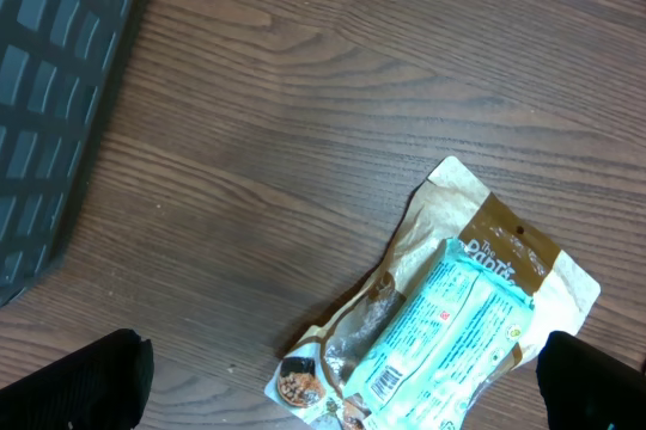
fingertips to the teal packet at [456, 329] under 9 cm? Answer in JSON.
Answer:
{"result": false}
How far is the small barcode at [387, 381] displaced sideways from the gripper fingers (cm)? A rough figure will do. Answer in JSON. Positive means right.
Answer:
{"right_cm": 4}
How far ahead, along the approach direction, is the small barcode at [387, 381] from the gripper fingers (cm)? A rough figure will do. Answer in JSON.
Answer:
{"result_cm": 11}
